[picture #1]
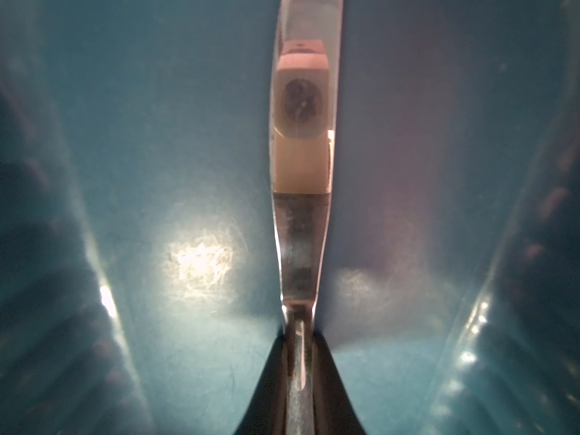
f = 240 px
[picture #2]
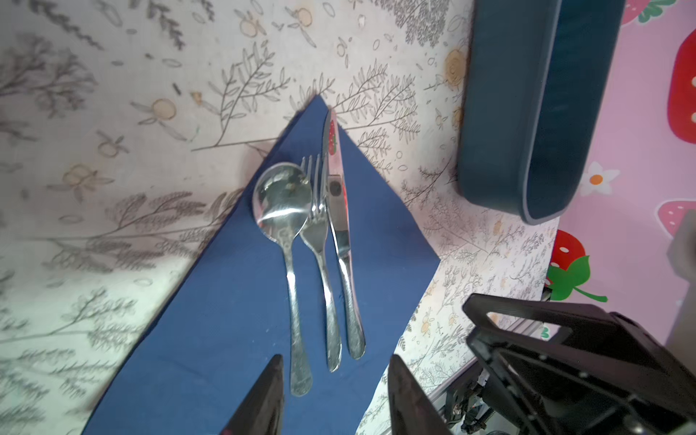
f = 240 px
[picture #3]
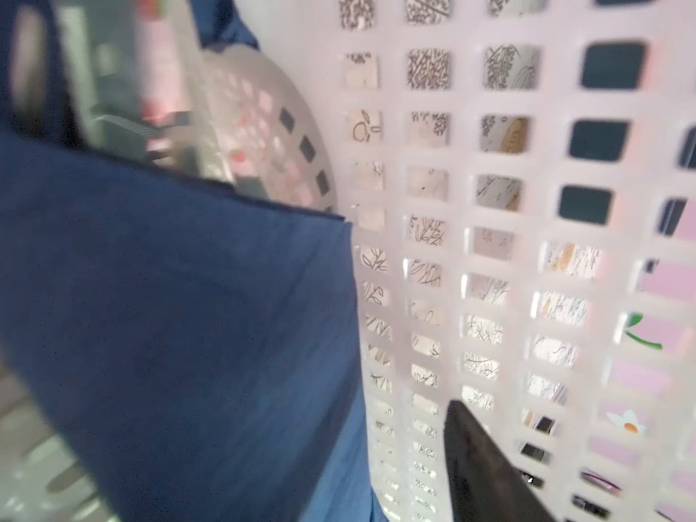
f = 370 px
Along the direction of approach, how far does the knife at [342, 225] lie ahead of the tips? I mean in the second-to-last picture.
9.7 centimetres

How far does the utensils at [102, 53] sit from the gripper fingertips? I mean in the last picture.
9.1 centimetres

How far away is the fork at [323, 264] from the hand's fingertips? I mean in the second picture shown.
8.6 centimetres

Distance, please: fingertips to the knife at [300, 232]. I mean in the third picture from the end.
5.1 centimetres

